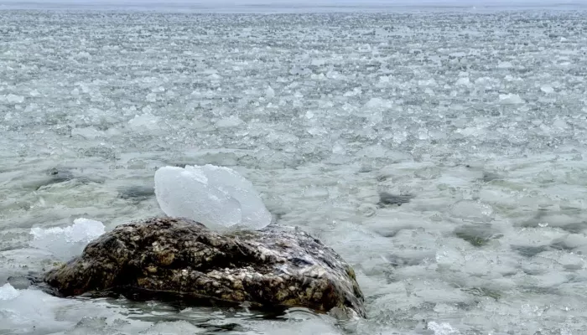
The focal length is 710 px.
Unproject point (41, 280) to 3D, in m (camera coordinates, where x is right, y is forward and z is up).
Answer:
(-1.60, 4.50, -0.72)

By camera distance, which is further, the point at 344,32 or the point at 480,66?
the point at 344,32

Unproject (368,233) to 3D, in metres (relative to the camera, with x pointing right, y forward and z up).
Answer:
(0.62, 5.88, -0.55)

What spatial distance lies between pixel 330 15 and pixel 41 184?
4215 centimetres

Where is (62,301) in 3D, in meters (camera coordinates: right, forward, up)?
(-1.32, 4.07, -0.77)

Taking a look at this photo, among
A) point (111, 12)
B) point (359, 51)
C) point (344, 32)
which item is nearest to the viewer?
point (359, 51)

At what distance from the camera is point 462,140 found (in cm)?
901

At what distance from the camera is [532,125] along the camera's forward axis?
991 cm

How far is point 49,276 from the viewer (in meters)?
4.48

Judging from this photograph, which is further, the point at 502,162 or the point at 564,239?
the point at 502,162

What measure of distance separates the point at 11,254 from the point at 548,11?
52862 millimetres

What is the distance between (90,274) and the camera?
427 cm

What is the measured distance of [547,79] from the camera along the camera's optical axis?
14.6 metres

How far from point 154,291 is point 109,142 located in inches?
194

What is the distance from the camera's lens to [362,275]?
502 cm

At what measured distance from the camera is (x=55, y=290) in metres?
4.30

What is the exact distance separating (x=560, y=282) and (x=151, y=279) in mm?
2764

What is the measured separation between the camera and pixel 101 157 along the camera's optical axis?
26.4 ft

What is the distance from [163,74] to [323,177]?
29.5ft

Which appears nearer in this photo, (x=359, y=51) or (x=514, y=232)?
(x=514, y=232)

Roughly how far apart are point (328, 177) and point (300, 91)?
578 cm

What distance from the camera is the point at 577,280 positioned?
16.1 ft

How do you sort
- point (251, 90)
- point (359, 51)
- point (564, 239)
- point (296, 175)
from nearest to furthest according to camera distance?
1. point (564, 239)
2. point (296, 175)
3. point (251, 90)
4. point (359, 51)
